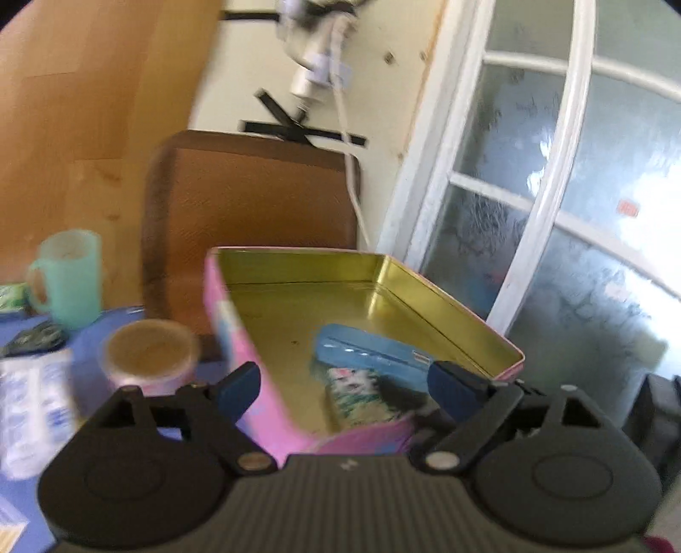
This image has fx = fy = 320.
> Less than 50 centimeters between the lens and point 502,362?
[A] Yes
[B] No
[A]
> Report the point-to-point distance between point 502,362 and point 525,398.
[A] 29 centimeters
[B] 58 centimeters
[A]
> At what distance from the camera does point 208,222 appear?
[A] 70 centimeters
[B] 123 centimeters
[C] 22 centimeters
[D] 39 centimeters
[D]
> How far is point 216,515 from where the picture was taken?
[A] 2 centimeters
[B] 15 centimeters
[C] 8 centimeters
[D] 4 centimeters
[D]
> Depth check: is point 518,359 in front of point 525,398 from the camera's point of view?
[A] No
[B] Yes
[A]
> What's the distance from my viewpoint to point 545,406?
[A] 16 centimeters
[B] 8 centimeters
[B]
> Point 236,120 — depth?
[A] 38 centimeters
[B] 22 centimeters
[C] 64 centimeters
[A]
